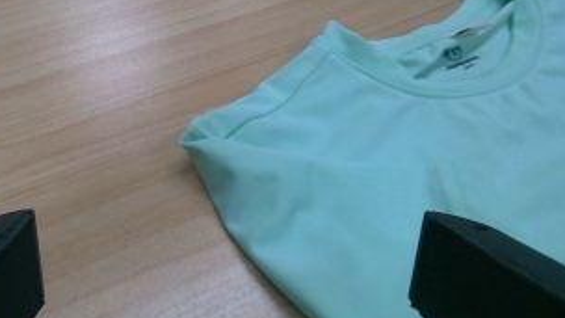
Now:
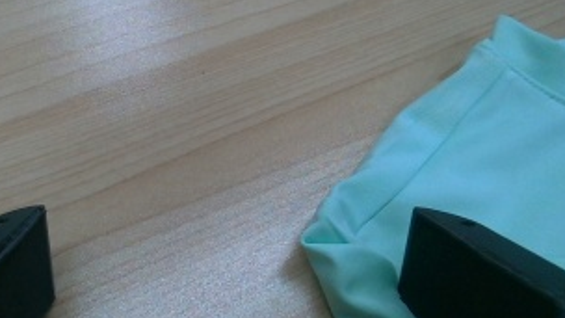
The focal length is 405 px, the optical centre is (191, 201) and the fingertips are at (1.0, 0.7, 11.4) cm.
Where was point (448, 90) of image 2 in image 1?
[292, 66]
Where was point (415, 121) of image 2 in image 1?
[270, 86]
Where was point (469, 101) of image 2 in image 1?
[305, 73]
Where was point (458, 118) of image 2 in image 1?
[298, 83]
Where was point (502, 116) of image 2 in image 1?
[326, 82]
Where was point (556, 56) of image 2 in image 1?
[360, 45]
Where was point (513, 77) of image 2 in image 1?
[334, 57]
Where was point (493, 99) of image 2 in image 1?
[321, 71]
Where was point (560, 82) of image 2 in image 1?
[363, 60]
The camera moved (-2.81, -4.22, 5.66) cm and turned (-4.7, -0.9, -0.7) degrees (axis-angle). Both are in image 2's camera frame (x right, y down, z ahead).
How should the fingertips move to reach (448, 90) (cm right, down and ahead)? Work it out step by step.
In image 1: (292, 66)
Lens distortion: small
Corrected for the turn = (292, 66) rotated by (4.7, 0.9, 0.7) degrees = (304, 29)
Shift in x = 304 - 448 = -144 px
Pixels from centre = 304 - 191 = 113 px
Depth = (focal length * move right - pixels from centre * move ahead) / shift = (405 * (-2.81) - 113 * 5.66) / (-144) = (-1138.05 - 639.58) / (-144) = -1777.63 / (-144) = 12.3 cm
Right of the camera = (x - centre x) * depth / focal length = (448 - 191) * 12.3 / 405 = 7.8 cm
Down from the camera = (y - centre y) * depth / focal length = (90 - 201) * 12.3 / 405 = -3.4 cm
From the fingertips = (right, down, depth) - fingertips = (7.8, -3.4, 12.3) - (1.0, 0.7, 11.4) = (6.8, -4.1, 0.9) cm
Between the fingers? no
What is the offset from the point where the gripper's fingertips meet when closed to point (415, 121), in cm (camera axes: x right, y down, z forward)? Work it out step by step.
In image 1: (270, 86)
Lens distortion: small
Corrected for the turn = (270, 86) rotated by (4.7, 0.9, 0.7) degrees = (281, 50)
Shift in x = 281 - 415 = -134 px
Pixels from centre = 281 - 191 = 90 px
Depth = (focal length * move right - pixels from centre * move ahead) / shift = (405 * (-2.81) - 90 * 5.66) / (-134) = (-1138.05 - 509.4) / (-134) = -1647.45 / (-134) = 12.3 cm
Right of the camera = (x - centre x) * depth / focal length = (415 - 191) * 12.3 / 405 = 6.8 cm
Down from the camera = (y - centre y) * depth / focal length = (121 - 201) * 12.3 / 405 = -2.4 cm
From the fingertips = (right, down, depth) - fingertips = (6.8, -2.4, 12.3) - (1.0, 0.7, 11.4) = (5.8, -3.1, 0.9) cm
Between the fingers? no
